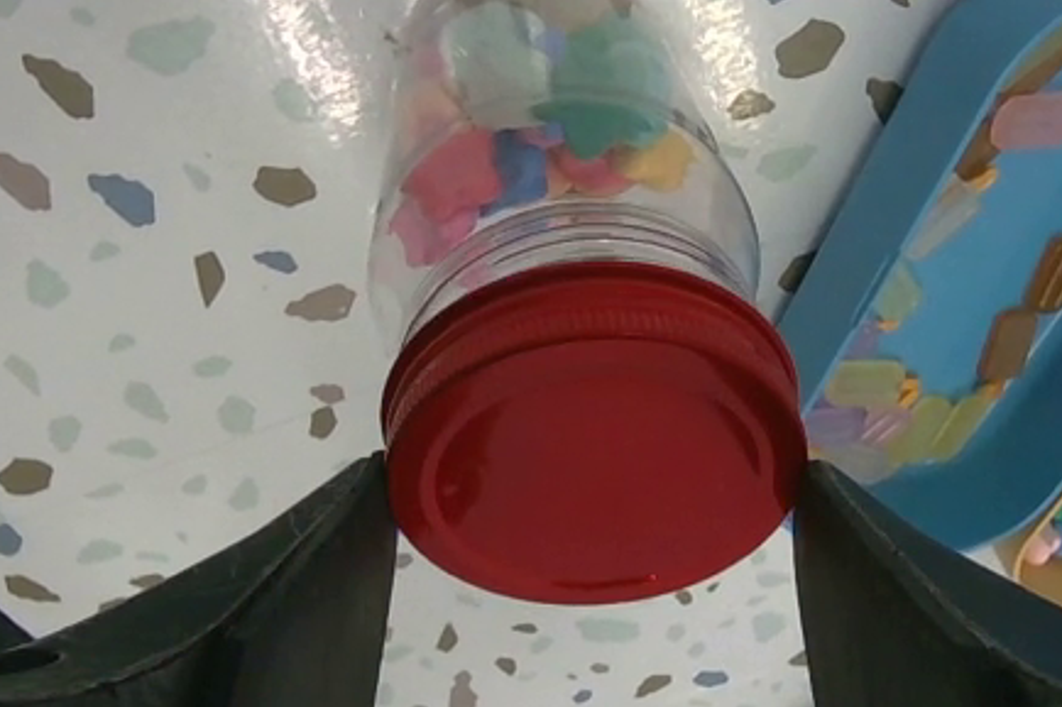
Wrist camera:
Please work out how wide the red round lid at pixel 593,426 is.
approx. 5.8 centimeters

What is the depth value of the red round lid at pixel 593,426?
approx. 13.6 centimeters

